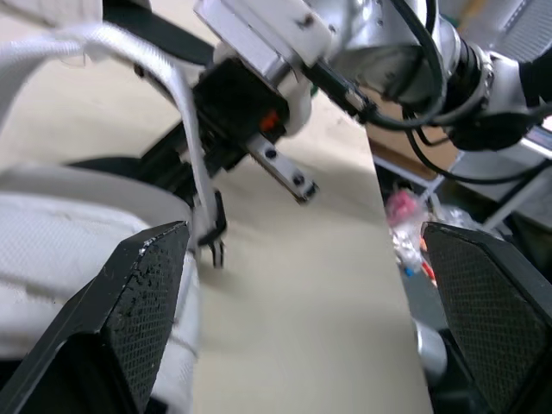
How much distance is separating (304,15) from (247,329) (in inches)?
5.40

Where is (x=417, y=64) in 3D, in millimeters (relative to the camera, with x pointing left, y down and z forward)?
(-94, -95, 223)

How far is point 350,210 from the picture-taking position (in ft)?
0.897

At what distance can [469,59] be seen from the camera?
0.835 ft

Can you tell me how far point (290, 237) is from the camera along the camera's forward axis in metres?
0.219

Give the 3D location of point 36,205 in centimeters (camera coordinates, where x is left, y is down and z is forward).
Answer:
(7.4, -0.1, 10.4)

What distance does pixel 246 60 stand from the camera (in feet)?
0.457

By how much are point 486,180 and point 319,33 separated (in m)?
0.225

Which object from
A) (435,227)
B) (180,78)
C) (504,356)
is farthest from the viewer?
(180,78)

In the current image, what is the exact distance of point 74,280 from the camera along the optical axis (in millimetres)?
93

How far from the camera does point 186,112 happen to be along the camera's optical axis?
138 millimetres

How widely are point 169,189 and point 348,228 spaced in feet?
0.454

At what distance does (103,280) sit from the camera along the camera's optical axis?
6.4cm

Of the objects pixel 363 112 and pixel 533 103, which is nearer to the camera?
pixel 363 112

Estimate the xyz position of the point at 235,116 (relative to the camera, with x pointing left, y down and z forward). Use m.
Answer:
(0.019, -0.042, 0.158)

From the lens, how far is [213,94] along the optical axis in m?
0.158

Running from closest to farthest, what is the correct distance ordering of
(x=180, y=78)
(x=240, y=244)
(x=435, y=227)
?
(x=435, y=227) → (x=180, y=78) → (x=240, y=244)

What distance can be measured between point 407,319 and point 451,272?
13.8 centimetres

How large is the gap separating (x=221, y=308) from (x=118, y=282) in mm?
104

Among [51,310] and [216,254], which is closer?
[51,310]

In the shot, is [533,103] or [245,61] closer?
[245,61]

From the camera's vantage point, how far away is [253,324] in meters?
0.162

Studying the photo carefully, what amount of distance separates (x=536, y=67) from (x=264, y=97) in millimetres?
240
